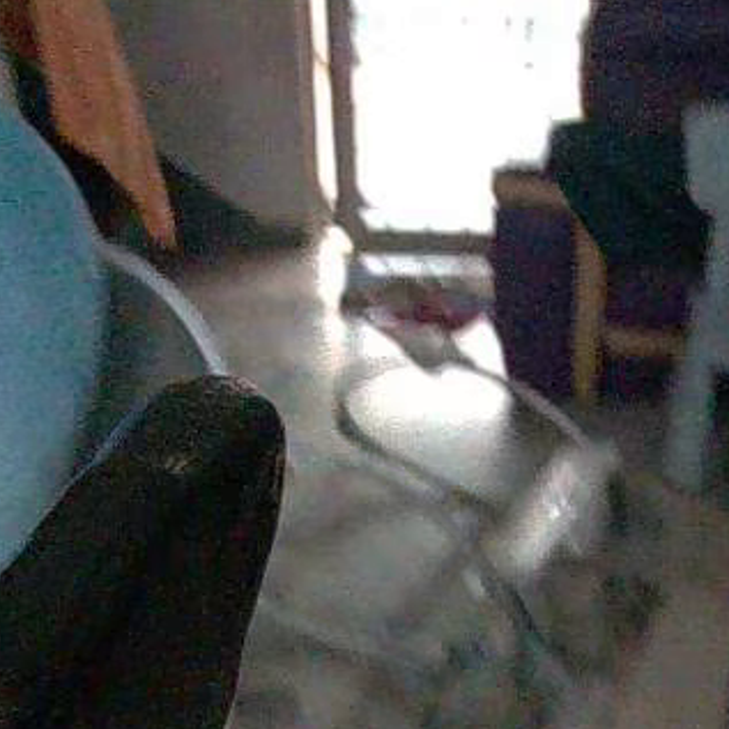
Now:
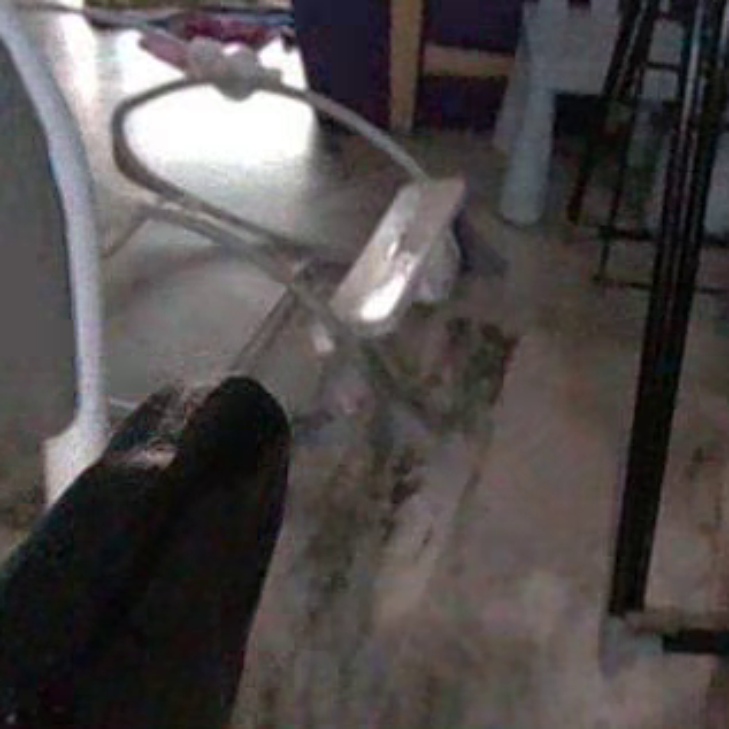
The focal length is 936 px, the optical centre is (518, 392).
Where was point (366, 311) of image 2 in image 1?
[516, 561]
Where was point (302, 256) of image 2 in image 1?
[478, 508]
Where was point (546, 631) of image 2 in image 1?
out of view
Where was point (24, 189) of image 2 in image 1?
hidden
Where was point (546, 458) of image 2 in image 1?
[679, 711]
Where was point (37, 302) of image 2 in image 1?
hidden
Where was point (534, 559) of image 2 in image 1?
out of view
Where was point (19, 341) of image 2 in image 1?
hidden
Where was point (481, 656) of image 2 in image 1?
out of view
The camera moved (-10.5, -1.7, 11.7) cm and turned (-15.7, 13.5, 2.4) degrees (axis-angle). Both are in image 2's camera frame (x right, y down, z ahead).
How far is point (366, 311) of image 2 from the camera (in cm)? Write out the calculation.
Same point in image 1: (516, 561)
Lens distortion: small
Corrected for the turn = (516, 561) rotated by (15.7, -13.5, -2.4) degrees = (293, 307)
Disparity in x = 293 - 366 = -73 px
Pixels from centre = 293 - 518 = -225 px
Depth = (focal length * move right - pixels from centre * move ahead) / disparity = (936 * (-10.5) - (-225) * 11.7) / (-73) = (-9828 - (-2632.5)) / (-73) = -7195.5 / (-73) = 98.6 cm
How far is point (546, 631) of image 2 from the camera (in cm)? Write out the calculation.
Same point in image 1: out of view, so can't triangulate
Depth: about 91.3 cm
